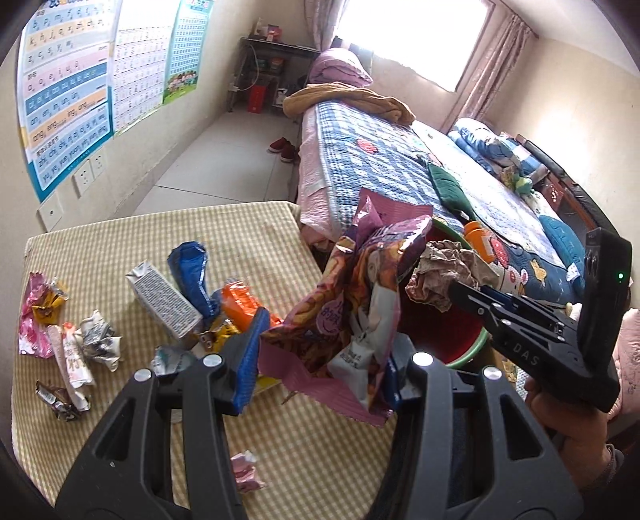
What's the distance from my viewpoint to pixel [357, 301] in m? Just the number.
Answer: 0.10
need distance pixel [274, 308] to pixel [417, 91]
In m, please. Just the number.
Answer: 2.82
Calculate the distance from pixel [246, 320] to pixel [243, 164]. In m, please. Just the number.
Answer: 1.33
What's the z-distance of pixel [417, 91] from the camera in m? Just the number.
Answer: 2.14
How far off is pixel [274, 308] from whoever took this picture in m? Just the number.
Answer: 0.33
So how far away from us is pixel [246, 320] in this picture in m? Just the number.
Answer: 0.23
